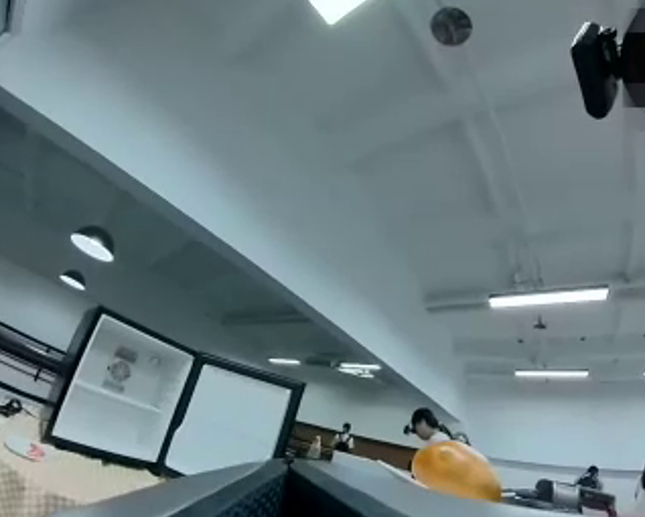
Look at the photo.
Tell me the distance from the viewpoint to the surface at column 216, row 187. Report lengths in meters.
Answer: approximately 2.21 m
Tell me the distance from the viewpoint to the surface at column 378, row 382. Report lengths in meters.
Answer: approximately 5.57 m
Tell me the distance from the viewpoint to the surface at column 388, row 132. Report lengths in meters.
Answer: approximately 2.92 m
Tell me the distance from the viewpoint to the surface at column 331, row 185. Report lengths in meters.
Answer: approximately 3.30 m
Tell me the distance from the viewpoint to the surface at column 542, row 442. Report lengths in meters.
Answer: approximately 4.29 m
